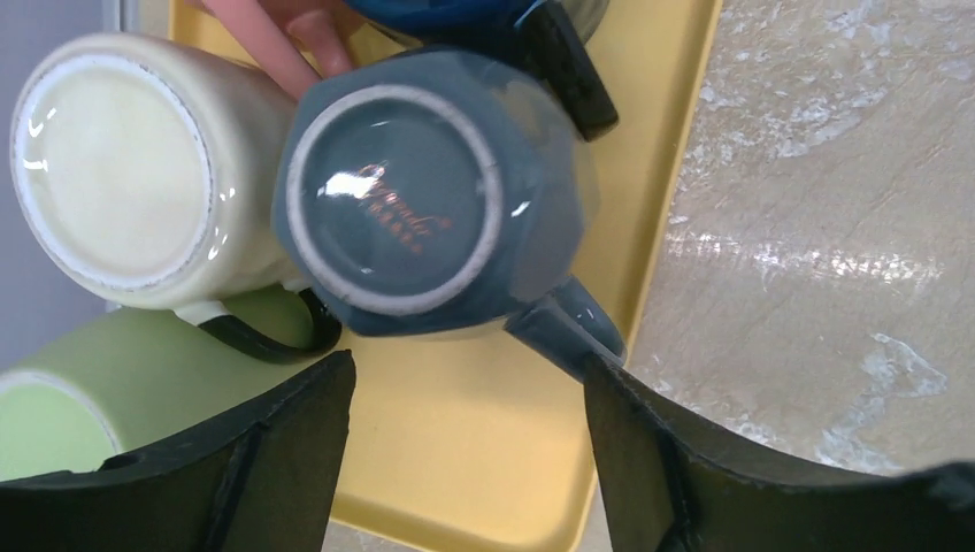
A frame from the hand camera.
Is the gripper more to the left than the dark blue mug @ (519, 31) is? yep
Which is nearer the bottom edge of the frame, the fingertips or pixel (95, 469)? Pixel (95, 469) is nearer the bottom of the frame than the fingertips.
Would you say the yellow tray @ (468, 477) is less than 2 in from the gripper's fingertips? nope
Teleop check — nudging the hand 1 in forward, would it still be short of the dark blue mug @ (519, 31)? yep
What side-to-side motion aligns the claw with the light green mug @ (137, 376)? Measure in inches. Best guess: 4.1 in left.
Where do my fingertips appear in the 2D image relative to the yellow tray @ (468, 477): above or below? In the 2D image, the fingertips are above the yellow tray @ (468, 477).
